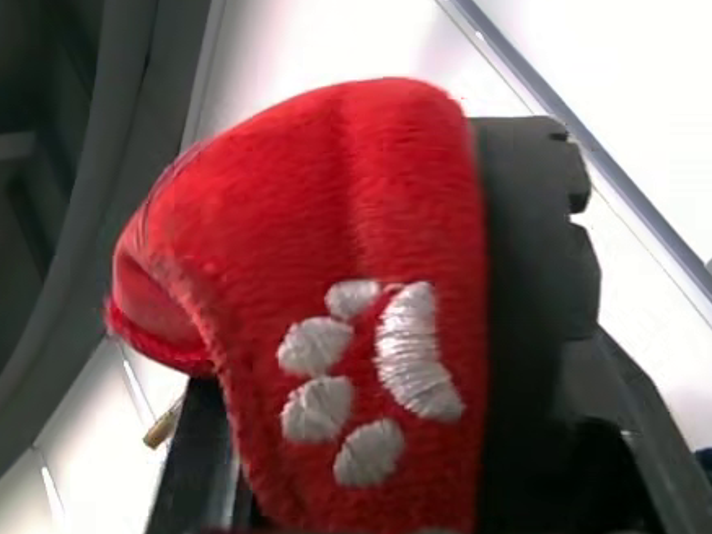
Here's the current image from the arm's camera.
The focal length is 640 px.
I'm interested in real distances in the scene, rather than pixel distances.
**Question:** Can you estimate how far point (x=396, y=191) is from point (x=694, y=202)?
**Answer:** 966 millimetres

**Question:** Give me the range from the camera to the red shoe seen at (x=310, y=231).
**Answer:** 61 millimetres

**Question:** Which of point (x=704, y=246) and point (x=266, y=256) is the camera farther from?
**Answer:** Point (x=704, y=246)

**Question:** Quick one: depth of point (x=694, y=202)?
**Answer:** 897 millimetres

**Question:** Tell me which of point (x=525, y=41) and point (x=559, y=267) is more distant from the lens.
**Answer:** Point (x=525, y=41)

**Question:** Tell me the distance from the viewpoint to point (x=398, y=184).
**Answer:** 61 millimetres

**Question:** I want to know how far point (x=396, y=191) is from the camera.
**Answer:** 61 millimetres

